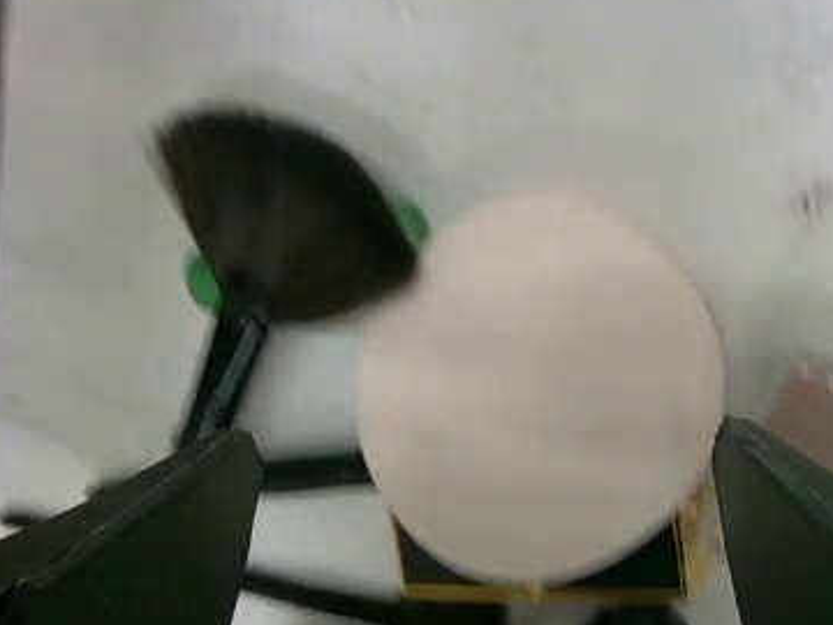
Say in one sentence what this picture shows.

A blurry close-up from a gripper's camera shows a pale round disc and a dark fan-shaped brush on a whitish surface, with other items partly in view.

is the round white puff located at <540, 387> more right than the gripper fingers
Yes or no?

yes

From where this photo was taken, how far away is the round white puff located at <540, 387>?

about 19.9 cm

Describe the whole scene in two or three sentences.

Two dark gripper fingers reach in from the lower corners over a whitish surface. Between them is a pale, round, flat-looking item lying over something black with a gold edge, and to its left is a dark fan brush with bits of green showing behind it. Some dark stick-like shapes lie near the bottom left, and a pinkish-brown item is partly visible at the right edge.

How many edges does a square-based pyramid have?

Eight edges

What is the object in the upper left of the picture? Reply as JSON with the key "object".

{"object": "dark fan-shaped brush"}

